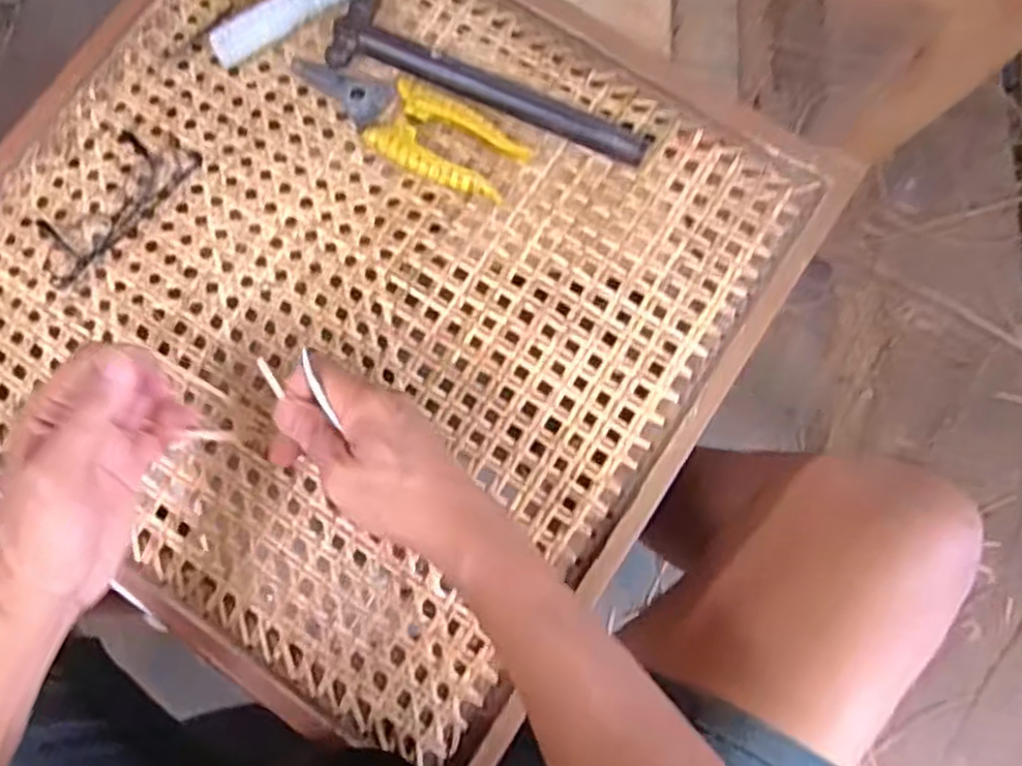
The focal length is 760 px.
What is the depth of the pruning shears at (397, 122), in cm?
49.7
